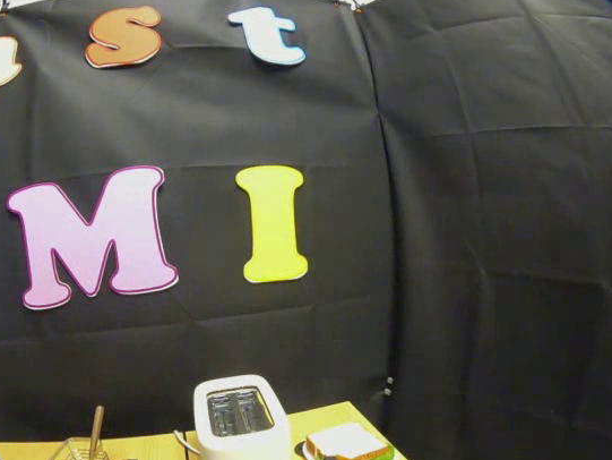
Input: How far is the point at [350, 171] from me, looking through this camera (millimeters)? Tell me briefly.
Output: The point at [350, 171] sits 1005 millimeters from the camera.
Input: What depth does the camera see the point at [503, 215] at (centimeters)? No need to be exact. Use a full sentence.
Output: Along the camera's viewing axis, the point at [503, 215] is 79 centimeters out.
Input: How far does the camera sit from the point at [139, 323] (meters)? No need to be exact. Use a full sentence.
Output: From the lens, the point at [139, 323] is about 0.71 meters away.
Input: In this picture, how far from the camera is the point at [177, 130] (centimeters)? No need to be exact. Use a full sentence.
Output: The camera is separated from the point at [177, 130] by 80 centimeters.
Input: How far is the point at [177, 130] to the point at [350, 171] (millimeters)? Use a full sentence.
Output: The direct distance between the point at [177, 130] and the point at [350, 171] works out to 472 millimeters.
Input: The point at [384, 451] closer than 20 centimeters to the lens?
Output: No
